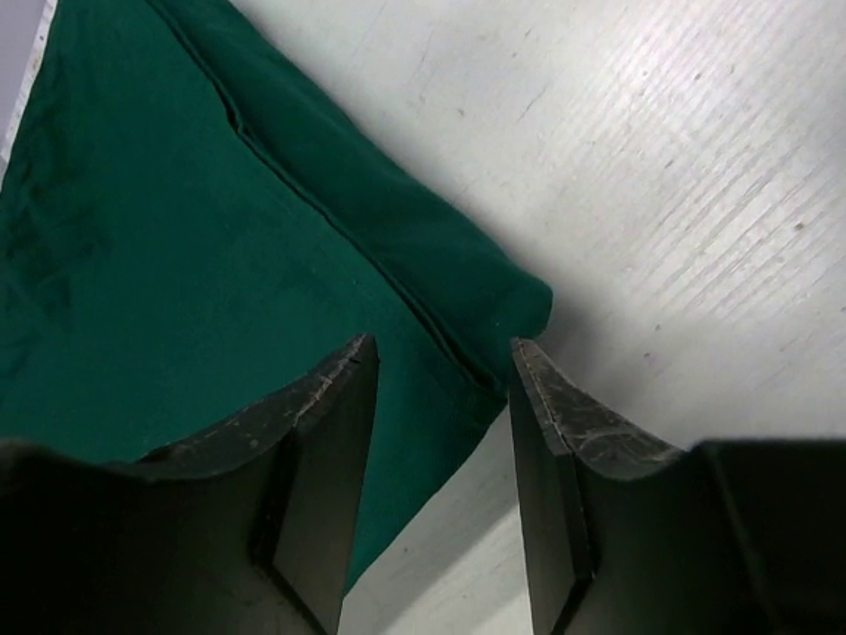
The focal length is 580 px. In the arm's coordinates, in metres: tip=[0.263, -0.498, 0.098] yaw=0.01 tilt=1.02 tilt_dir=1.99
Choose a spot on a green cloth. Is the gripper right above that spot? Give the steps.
Green cloth: at (208, 229)
Where the gripper would land: (484, 345)
Offset right in the picture ≈ -0.135 m
Offset up in the picture ≈ 0.040 m
Picture right, in the arm's axes = (cos(yaw), sin(yaw)) = (cos(0.01), sin(0.01)) = (1.000, 0.010)
Picture up, in the arm's axes = (-sin(yaw), cos(yaw)) = (-0.010, 1.000)
Move = offset right * picture right + offset up * picture up = -0.135 * (1.000, 0.010) + 0.040 * (-0.010, 1.000) = (-0.135, 0.039) m
Target = tip + move = (0.263, -0.498) + (-0.135, 0.039) = (0.128, -0.459) m
Length of the move = sqrt((-0.135)^2 + 0.039^2) = 0.141 m
Lined up (within 0.02 m)? 0.141 >= 0.02, so no
